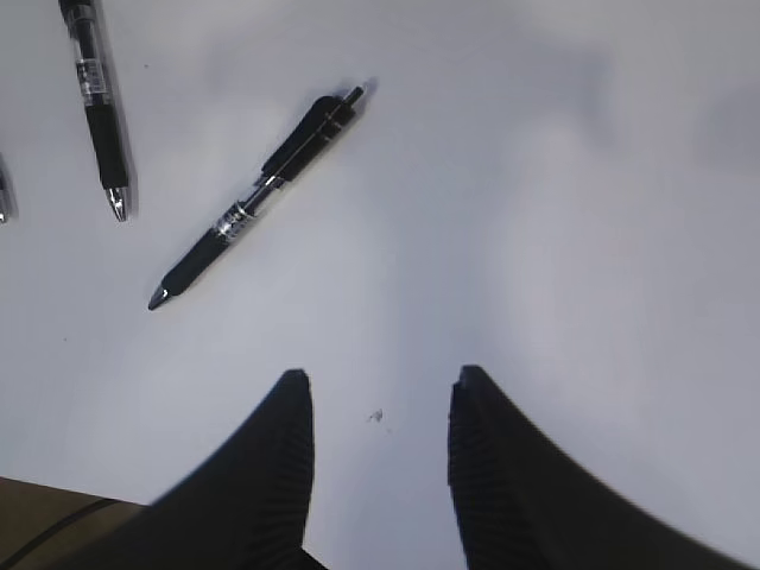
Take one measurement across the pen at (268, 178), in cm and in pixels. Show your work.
Real size: about 14.3 cm
Edge pixels: (148, 305), (353, 89)
Apparent size = sqrt((353 - 148)^2 + (305 - 89)^2) = 298 px
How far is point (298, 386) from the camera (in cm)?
10.7
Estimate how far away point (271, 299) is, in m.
0.278
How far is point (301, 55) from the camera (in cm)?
25.1
